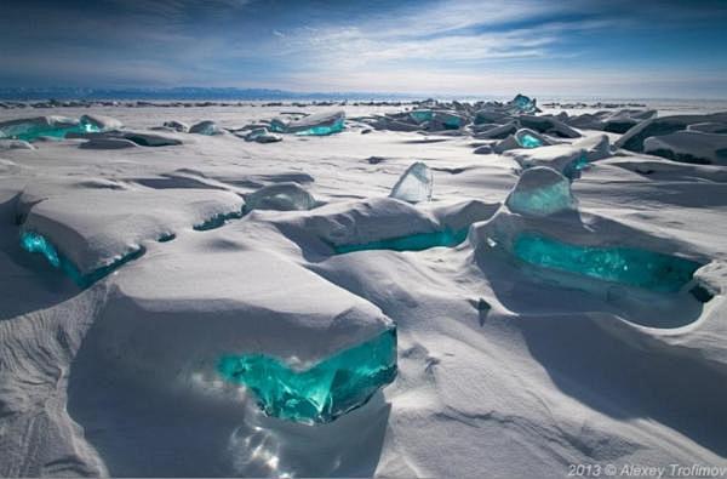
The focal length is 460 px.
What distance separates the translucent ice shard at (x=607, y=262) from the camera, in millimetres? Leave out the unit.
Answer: 2438
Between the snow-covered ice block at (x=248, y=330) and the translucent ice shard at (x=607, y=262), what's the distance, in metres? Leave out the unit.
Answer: 1.907
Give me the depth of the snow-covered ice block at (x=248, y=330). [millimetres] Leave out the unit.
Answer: 1557
